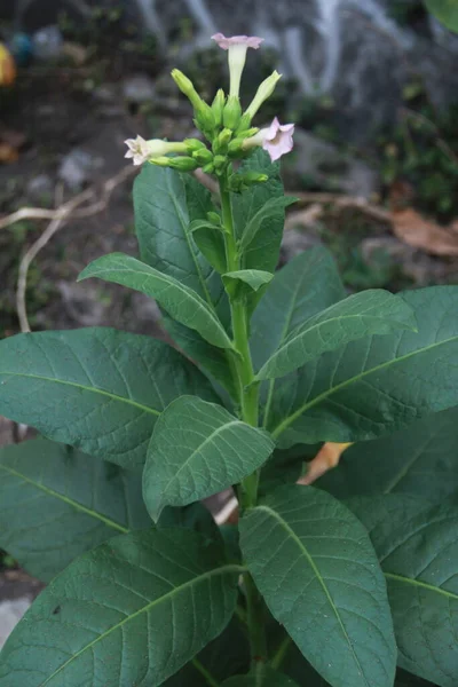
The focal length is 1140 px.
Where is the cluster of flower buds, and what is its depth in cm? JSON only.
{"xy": [221, 125], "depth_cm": 97.7}
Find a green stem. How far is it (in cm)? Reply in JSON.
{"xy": [251, 419], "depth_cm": 107.0}
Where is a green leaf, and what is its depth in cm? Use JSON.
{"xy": [291, 310], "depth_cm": 121.3}
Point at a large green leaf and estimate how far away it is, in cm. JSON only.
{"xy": [180, 252], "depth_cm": 110.9}
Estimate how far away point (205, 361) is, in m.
1.091
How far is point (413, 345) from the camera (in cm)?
105.1
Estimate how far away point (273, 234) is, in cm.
102.3
